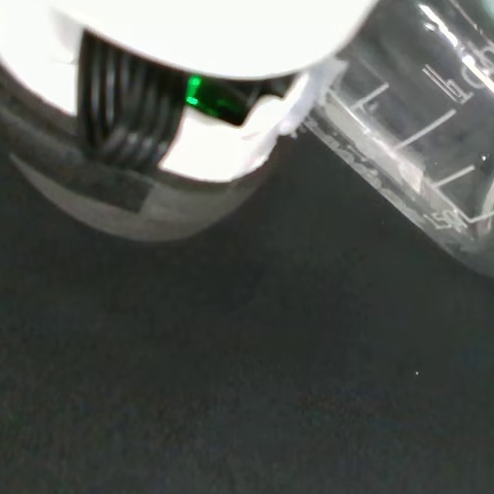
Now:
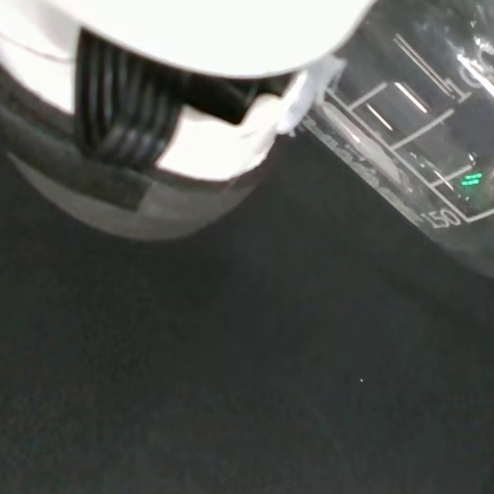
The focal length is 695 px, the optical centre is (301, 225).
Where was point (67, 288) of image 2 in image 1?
[98, 301]
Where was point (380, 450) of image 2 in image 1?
[445, 444]
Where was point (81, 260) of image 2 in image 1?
[109, 272]
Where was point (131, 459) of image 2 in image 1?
[180, 468]
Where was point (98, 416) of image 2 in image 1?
[142, 428]
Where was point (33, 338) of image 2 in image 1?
[69, 354]
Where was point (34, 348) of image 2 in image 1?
[71, 364]
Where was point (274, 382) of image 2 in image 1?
[322, 381]
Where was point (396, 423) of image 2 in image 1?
[461, 416]
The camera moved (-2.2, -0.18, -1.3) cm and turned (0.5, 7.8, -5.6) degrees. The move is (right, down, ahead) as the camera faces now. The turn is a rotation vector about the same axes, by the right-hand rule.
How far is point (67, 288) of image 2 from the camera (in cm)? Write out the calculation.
In image 1: (98, 301)
Lens distortion: small
With the camera's turn undone = (98, 301) rotated by (-0.5, -7.8, 5.6) degrees = (-17, 285)
Shift in x = -17 - 67 = -84 px
Pixels from centre = -17 - 301 = -318 px
Depth = (focal length * move right - pixels from centre * move ahead) / shift = (695 * (-2.2) - (-318) * (-1.3)) / (-84) = (-1529 - 413.4) / (-84) = -1942.4 / (-84) = 23.1 cm
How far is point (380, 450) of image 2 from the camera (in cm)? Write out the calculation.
In image 1: (445, 444)
Lens distortion: small
With the camera's turn undone = (445, 444) rotated by (-0.5, -7.8, 5.6) degrees = (327, 455)
Shift in x = 327 - 380 = -53 px
Pixels from centre = 327 - 301 = 26 px
Depth = (focal length * move right - pixels from centre * move ahead) / shift = (695 * (-2.2) - 26 * (-1.3)) / (-53) = (-1529 - (-33.8)) / (-53) = -1495.2 / (-53) = 28.2 cm
